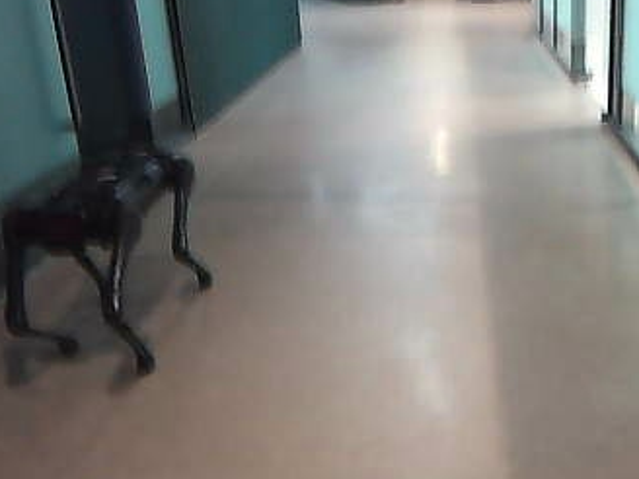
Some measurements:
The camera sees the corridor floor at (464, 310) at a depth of 2.4 m.
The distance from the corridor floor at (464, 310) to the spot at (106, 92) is 1.8 m.
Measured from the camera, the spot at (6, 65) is 2.8 m away.
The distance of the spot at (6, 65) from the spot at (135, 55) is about 0.9 m.
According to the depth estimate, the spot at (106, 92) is 3.4 m from the camera.
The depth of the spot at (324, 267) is 2.7 m.
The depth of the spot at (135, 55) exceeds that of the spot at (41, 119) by 0.6 m.
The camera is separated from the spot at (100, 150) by 3.4 m.
